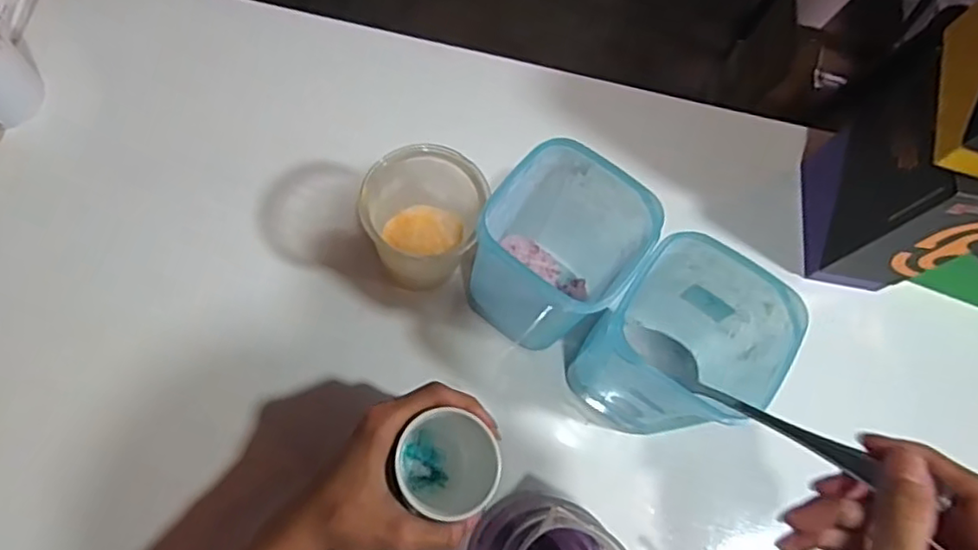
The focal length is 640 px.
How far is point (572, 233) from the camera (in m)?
0.419
